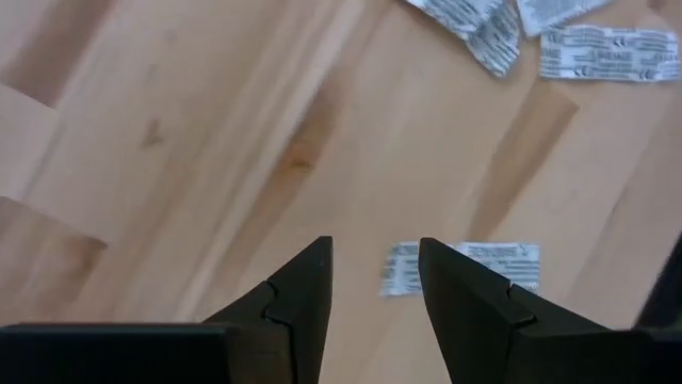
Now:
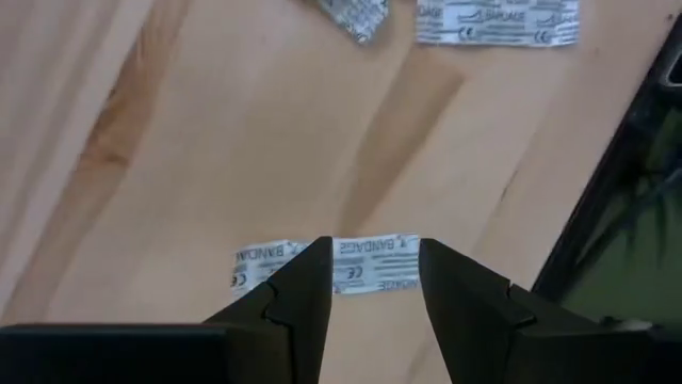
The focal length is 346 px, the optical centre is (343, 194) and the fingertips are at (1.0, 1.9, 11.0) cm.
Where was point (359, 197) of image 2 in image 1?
[489, 207]
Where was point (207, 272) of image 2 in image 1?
[363, 264]
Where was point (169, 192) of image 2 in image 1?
[340, 193]
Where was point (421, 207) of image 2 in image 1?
[541, 220]
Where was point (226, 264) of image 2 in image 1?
[379, 258]
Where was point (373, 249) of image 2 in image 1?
[498, 254]
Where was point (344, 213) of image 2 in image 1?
[475, 221]
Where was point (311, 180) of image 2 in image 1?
[450, 190]
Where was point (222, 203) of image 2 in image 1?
[380, 205]
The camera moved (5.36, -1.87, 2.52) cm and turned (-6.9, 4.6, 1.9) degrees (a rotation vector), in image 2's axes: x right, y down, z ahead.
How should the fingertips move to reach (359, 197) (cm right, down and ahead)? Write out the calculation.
In image 1: (489, 207)
Lens distortion: small
With the camera's turn undone = (489, 207) rotated by (6.9, -4.6, -1.9) degrees = (457, 161)
Disparity in x = 457 - 359 = 98 px
Pixels from centre = 457 - 343 = 114 px
Depth = (focal length · move right - pixels from centre · move ahead) / disparity = (346 · 5.36 - 114 · 2.52) / 98 = (1854.56 - 287.28) / 98 = 1567.28 / 98 = 16.0 cm
Right of the camera = (x - centre x) · depth / focal length = (359 - 343) · 16.0 / 346 = 0.7 cm
Down from the camera = (y - centre y) · depth / focal length = (197 - 194) · 16.0 / 346 = 0.1 cm
Offset = (right, down, depth) - fingertips = (0.7, 0.1, 16.0) - (1.0, 1.9, 11.0) = (-0.3, -1.8, 5.0) cm
Between the fingers? no
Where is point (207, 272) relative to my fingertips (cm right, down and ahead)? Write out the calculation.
In image 1: (363, 264)
Lens distortion: small
With the camera's turn undone = (363, 264) rotated by (6.9, -4.6, -1.9) degrees = (337, 221)
Disparity in x = 337 - 207 = 130 px
Pixels from centre = 337 - 343 = -6 px
Depth = (focal length · move right - pixels from centre · move ahead) / disparity = (346 · 5.36 - (-6) · 2.52) / 130 = (1854.56 - (-15.12)) / 130 = 1869.68 / 130 = 14.4 cm
Right of the camera = (x - centre x) · depth / focal length = (207 - 343) · 14.4 / 346 = -5.7 cm
Down from the camera = (y - centre y) · depth / focal length = (272 - 194) · 14.4 / 346 = 3.2 cm
Offset = (right, down, depth) - fingertips = (-5.7, 3.2, 14.4) - (1.0, 1.9, 11.0) = (-6.7, 1.3, 3.4) cm
Between the fingers? no
